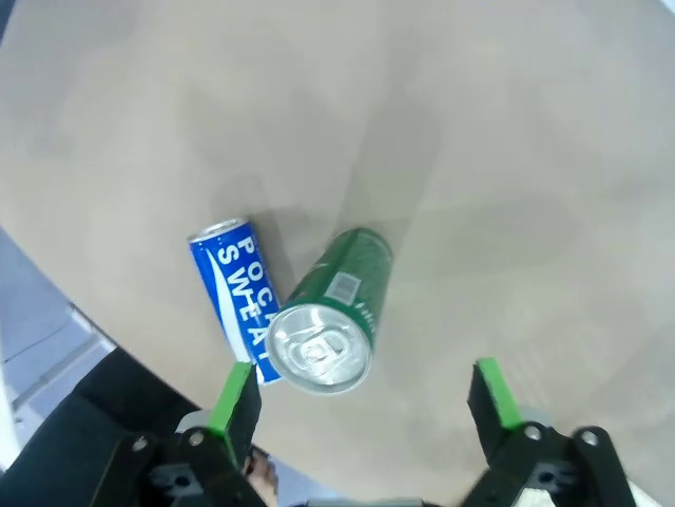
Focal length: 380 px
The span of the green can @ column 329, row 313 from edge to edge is 5 cm.
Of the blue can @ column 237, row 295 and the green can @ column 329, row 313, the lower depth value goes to the green can.
